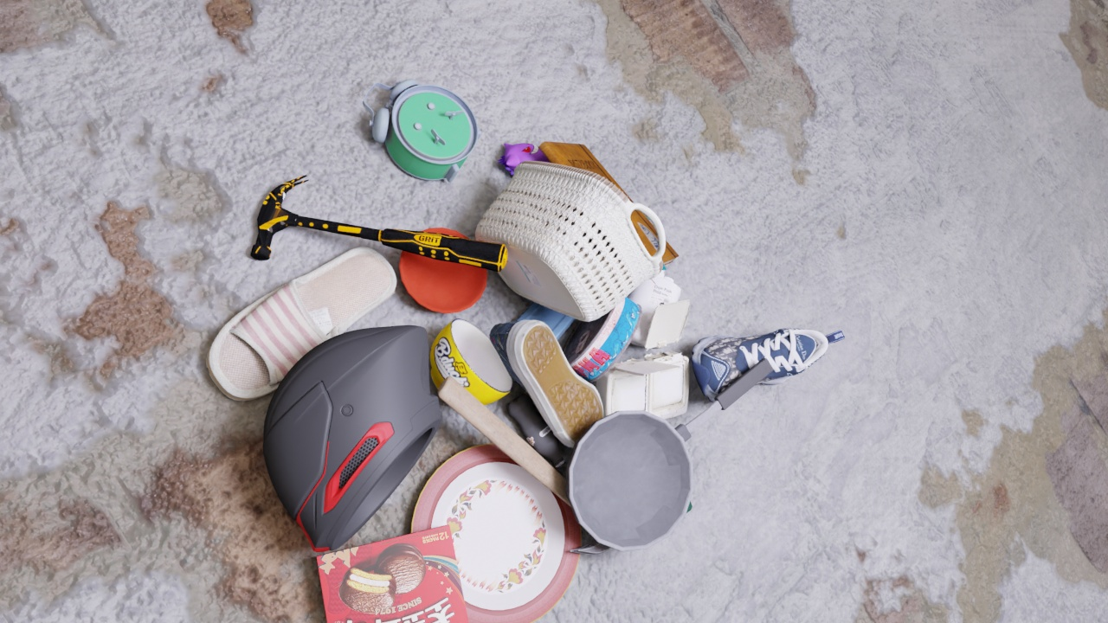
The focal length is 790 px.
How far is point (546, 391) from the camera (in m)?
0.999
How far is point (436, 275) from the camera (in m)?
1.058
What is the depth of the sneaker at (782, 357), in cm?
118.1
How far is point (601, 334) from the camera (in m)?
1.075
